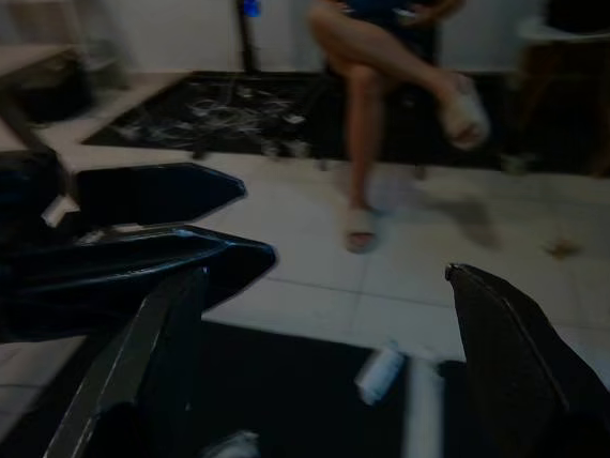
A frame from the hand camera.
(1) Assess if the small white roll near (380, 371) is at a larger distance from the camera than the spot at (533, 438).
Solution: Yes
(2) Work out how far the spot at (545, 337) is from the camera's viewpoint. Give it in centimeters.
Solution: 7.8 centimeters
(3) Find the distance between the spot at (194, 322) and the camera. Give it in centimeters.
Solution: 9.7 centimeters
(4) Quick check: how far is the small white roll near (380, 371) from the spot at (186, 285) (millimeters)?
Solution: 941 millimeters
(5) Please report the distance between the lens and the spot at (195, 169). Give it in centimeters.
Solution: 18.5 centimeters
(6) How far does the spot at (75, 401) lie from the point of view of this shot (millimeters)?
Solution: 67 millimeters
